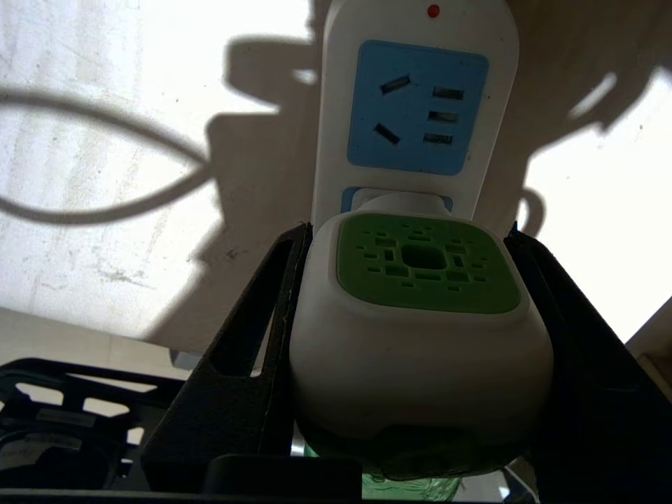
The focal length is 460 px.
Depth reading at the power strip at pixel (411, 105)? Say it as you would aloud.
=> eleven centimetres
I'm trying to figure out if point (659, 198) or point (25, 294) is closer to the camera. Which?
=> point (659, 198)
Tell me the distance from the camera to point (223, 441). Say it as you would aloud.
=> seven centimetres
quick q: point (415, 215) farther from cam than point (516, 184)? Write 1 for yes and 0 for no.
=> 0
I want to know how far point (207, 277) is from the camera. Say it as you would aloud.
=> twenty-one centimetres
